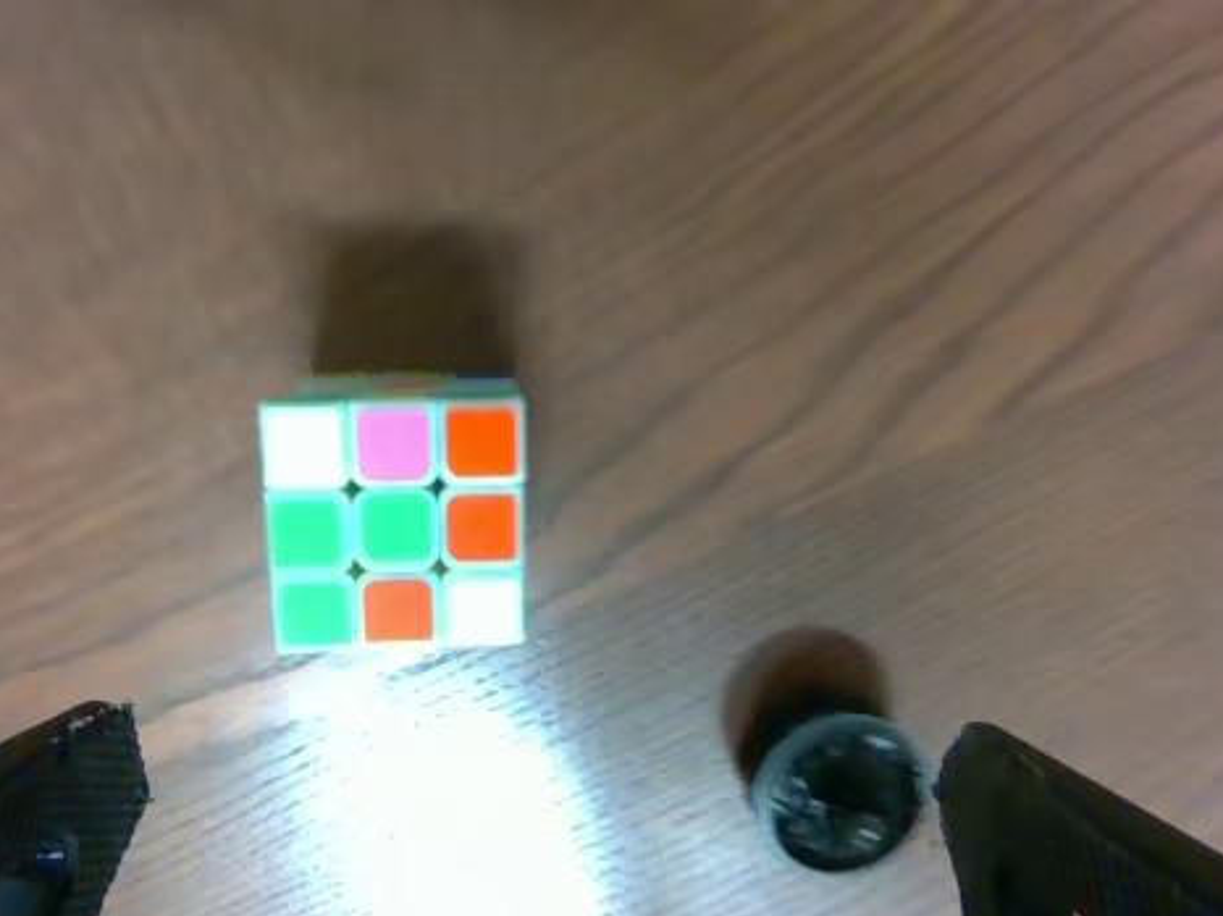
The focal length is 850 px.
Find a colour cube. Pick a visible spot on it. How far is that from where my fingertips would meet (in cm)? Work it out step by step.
Where the fingertips would meet: at (531, 781), depth ≈ 9.5 cm
Colour cube: at (392, 455), depth ≈ 18.1 cm
Ahead = object depth - fingertip depth = 18.1 - 9.5 = 8.6 cm
Right of the fingertips ≈ -3.0 cm
Down from the fingertips ≈ -3.8 cm
Straight-line distance = √(ahead² + right² + down²) = √(8.6² + (-3.0)² + (-3.8)²) = 9.9 cm
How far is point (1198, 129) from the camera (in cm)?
23.1
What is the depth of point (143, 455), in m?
0.234
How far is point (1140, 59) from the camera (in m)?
0.226
